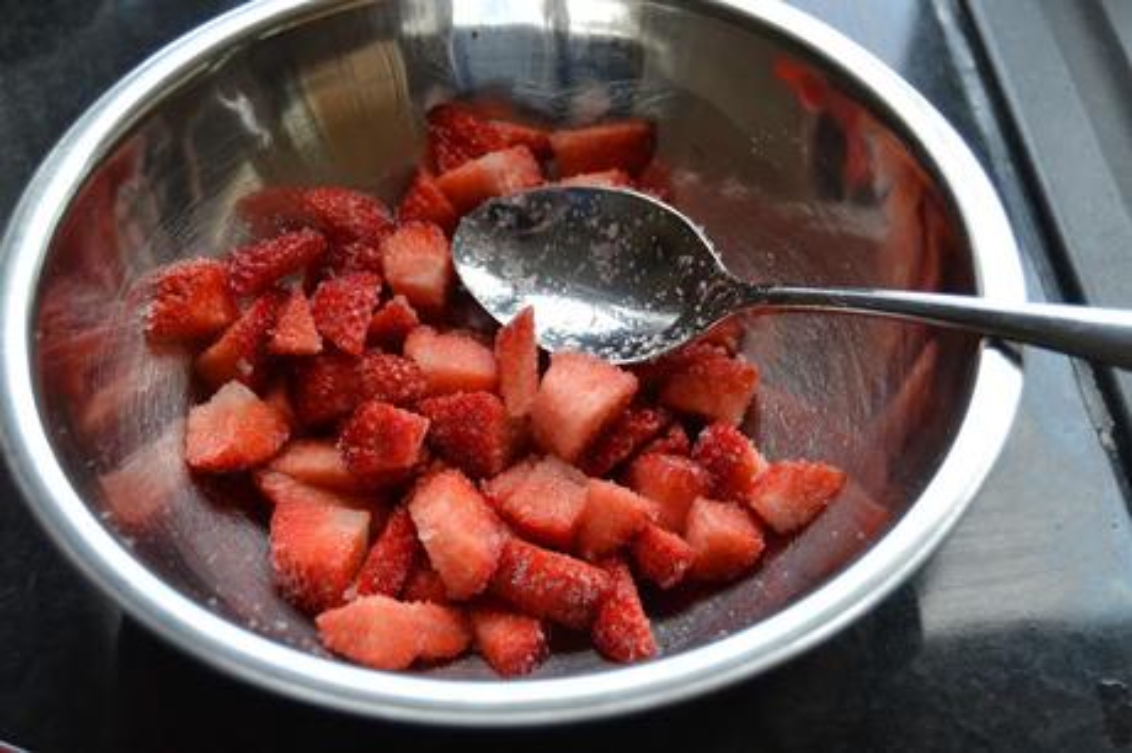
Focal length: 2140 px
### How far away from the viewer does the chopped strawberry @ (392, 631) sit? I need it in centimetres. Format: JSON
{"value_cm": 37}

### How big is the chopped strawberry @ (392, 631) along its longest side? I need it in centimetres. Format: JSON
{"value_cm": 3}

